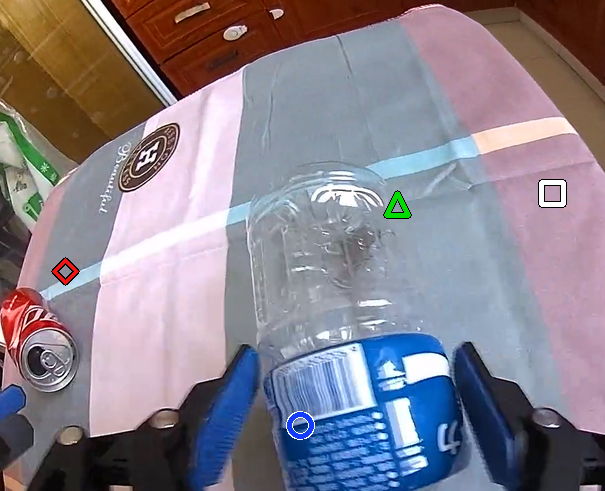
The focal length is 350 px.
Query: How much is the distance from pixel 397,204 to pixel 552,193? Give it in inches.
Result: Close to 3.3 in.
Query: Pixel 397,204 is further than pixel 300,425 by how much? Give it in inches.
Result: 3.5 in behind.
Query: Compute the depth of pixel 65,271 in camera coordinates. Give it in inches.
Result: I'd say 11.6 in.
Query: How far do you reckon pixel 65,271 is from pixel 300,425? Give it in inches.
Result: Looks like 12.4 in.
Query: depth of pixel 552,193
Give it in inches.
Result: Somewhere near 5.7 in.
